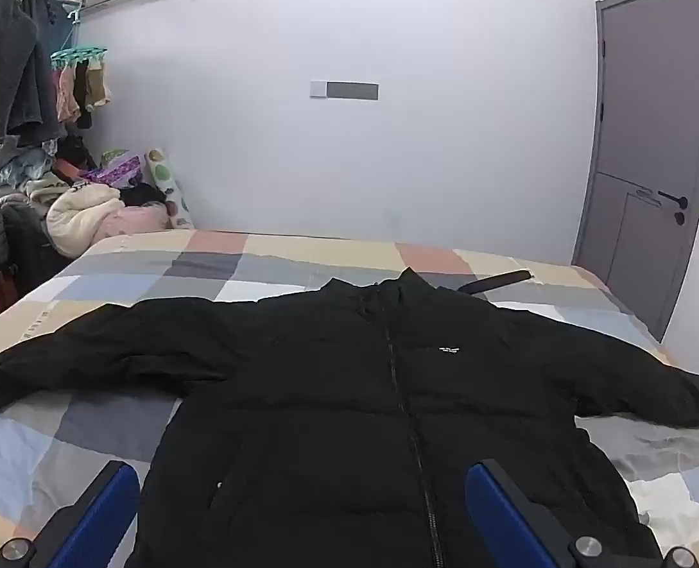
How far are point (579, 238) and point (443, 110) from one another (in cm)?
106.4

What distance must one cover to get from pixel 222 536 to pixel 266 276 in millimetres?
711

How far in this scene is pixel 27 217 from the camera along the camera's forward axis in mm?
1484

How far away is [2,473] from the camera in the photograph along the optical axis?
323 mm

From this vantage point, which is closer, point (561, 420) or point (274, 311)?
point (561, 420)

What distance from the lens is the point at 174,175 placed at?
203.7cm

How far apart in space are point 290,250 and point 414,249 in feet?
1.218

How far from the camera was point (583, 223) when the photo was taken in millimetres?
2002

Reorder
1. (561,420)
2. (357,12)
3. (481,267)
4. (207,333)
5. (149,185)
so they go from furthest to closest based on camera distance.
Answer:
(149,185) > (357,12) > (481,267) > (207,333) > (561,420)

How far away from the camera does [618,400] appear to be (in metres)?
0.528

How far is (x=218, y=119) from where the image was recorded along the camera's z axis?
1924mm

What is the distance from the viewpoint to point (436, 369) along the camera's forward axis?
57.0 centimetres

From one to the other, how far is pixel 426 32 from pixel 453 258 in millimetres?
1366

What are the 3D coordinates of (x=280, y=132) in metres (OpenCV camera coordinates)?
(-0.339, -0.809, 1.960)

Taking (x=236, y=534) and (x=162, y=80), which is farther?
(x=162, y=80)

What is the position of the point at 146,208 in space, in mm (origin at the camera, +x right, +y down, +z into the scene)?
(-1023, -424, 1823)

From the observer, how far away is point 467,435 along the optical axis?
43.7cm

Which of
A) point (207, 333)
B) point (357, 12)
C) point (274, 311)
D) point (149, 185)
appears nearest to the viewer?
point (207, 333)

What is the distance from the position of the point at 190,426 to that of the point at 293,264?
639 millimetres

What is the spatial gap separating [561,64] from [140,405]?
237.2 cm

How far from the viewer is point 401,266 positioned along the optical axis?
3.466 ft

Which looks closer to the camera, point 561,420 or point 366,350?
point 561,420

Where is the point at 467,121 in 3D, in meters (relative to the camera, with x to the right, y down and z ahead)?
(0.626, -0.864, 1.891)
